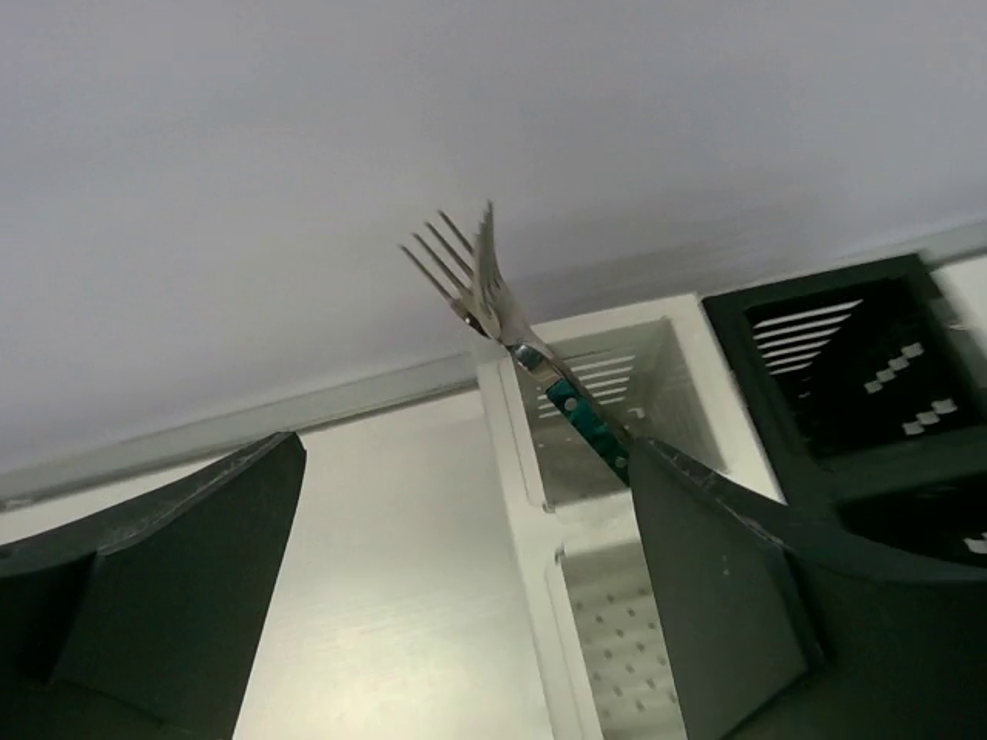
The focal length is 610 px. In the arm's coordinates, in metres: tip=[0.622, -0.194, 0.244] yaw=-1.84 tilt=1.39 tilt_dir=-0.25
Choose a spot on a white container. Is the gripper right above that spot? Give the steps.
White container: at (522, 464)
Going straight down, the gripper lands at: (511, 594)
Gap right in the picture: about 0.011 m
Gap up in the picture: about 0.027 m
Picture right, in the arm's axes = (cos(yaw), sin(yaw)) = (cos(-1.84), sin(-1.84)) = (-0.266, -0.964)
Picture up, in the arm's axes = (-sin(yaw), cos(yaw)) = (0.964, -0.266)
Move = gap right * picture right + gap up * picture up = 0.011 * (-0.266, -0.964) + 0.027 * (0.964, -0.266) = (0.023, -0.018) m
Target = tip + move = (0.622, -0.194) + (0.023, -0.018) = (0.645, -0.212) m
Length of the move = sqrt(0.023^2 + (-0.018)^2) = 0.029 m
Lined up (within 0.02 m)? 0.029 >= 0.02, so no
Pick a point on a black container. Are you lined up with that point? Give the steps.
Black container: at (864, 387)
Going straight down, the gripper lands at: (511, 594)
Gap right in the picture: about 0.177 m
Gap up in the picture: about 0.081 m
Picture right, in the arm's axes = (cos(yaw), sin(yaw)) = (cos(-1.84), sin(-1.84)) = (-0.266, -0.964)
Picture up, in the arm's axes = (-sin(yaw), cos(yaw)) = (0.964, -0.266)
Move = gap right * picture right + gap up * picture up = 0.177 * (-0.266, -0.964) + 0.081 * (0.964, -0.266) = (0.031, -0.192) m
Target = tip + move = (0.622, -0.194) + (0.031, -0.192) = (0.653, -0.386) m
Length of the move = sqrt(0.031^2 + (-0.192)^2) = 0.194 m
Lined up (within 0.02 m)? 0.194 >= 0.02, so no
